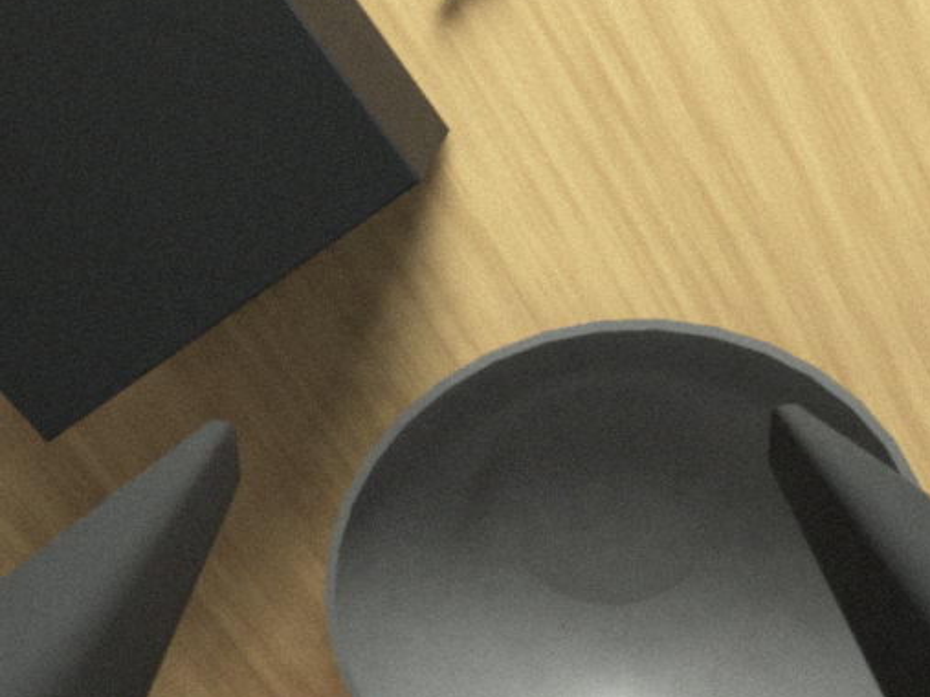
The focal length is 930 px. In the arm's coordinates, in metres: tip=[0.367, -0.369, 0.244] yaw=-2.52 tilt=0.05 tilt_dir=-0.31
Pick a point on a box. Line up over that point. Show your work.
Box: at (166, 81)
Spot straight below the gripper: (514, 169)
Error right in the picture ≈ -0.073 m
Error up in the picture ≈ 0.035 m
Picture right, in the arm's axes = (cos(yaw), sin(yaw)) = (cos(-2.52), sin(-2.52)) = (-0.813, -0.582)
Picture up, in the arm's axes = (-sin(yaw), cos(yaw)) = (0.582, -0.813)
Move = error right * picture right + error up * picture up = -0.073 * (-0.813, -0.582) + 0.035 * (0.582, -0.813) = (0.080, 0.014) m
New position = tip + move = (0.367, -0.369) + (0.080, 0.014) = (0.447, -0.355) m
Length of the move = sqrt(0.080^2 + 0.014^2) = 0.081 m
Already lined up (within 0.02 m)? 0.081 >= 0.02, so no
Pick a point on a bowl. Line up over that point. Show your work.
Bowl: at (600, 569)
Spot straight below the gripper: (514, 169)
Error right in the picture ≈ 0.027 m
Error up in the picture ≈ -0.140 m
Picture right, in the arm's axes = (cos(yaw), sin(yaw)) = (cos(-2.52), sin(-2.52)) = (-0.813, -0.582)
Picture up, in the arm's axes = (-sin(yaw), cos(yaw)) = (0.582, -0.813)
Move = error right * picture right + error up * picture up = 0.027 * (-0.813, -0.582) + (-0.140) * (0.582, -0.813) = (-0.103, 0.098) m
New position = tip + move = (0.367, -0.369) + (-0.103, 0.098) = (0.264, -0.271) m
Length of the move = sqrt((-0.103)^2 + 0.098^2) = 0.142 m
Already lined up (within 0.02 m)? 0.142 >= 0.02, so no
